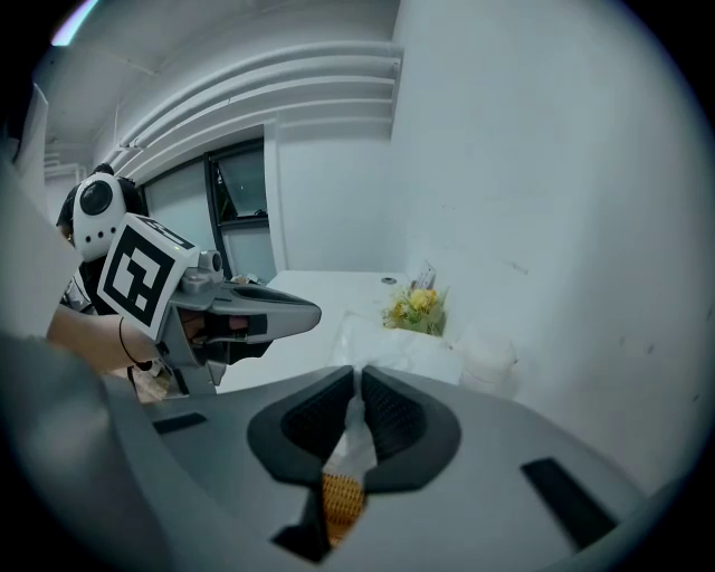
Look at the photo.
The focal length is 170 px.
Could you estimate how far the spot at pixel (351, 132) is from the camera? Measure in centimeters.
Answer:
around 103.5cm
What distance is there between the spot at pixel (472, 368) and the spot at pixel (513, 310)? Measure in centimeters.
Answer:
around 14.6cm
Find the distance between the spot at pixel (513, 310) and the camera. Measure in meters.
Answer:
around 0.192m
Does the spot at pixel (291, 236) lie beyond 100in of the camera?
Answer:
no
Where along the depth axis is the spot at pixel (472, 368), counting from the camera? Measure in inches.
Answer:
around 4.8in
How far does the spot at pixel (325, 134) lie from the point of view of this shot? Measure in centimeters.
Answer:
around 103.1cm
